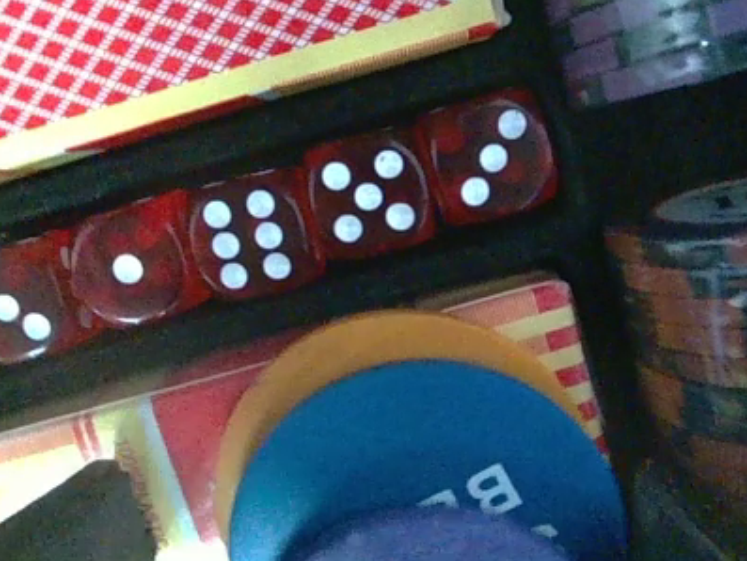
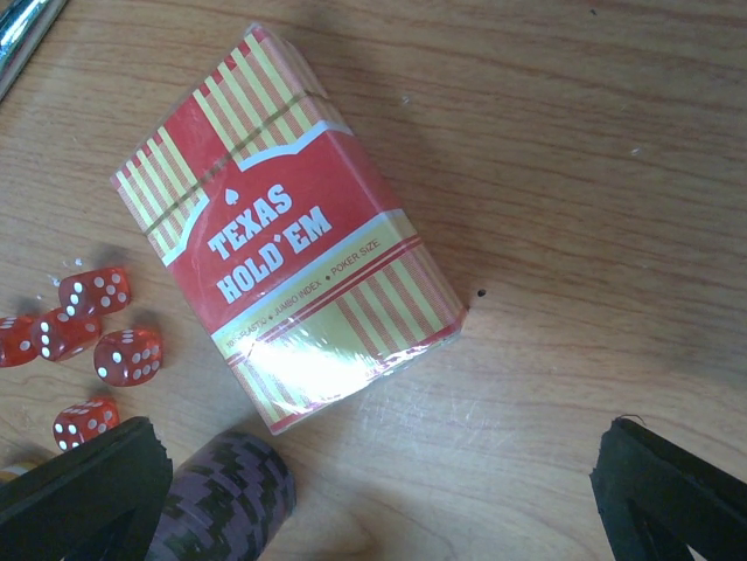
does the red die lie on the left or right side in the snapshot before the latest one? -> right
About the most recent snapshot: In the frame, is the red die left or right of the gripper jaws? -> left
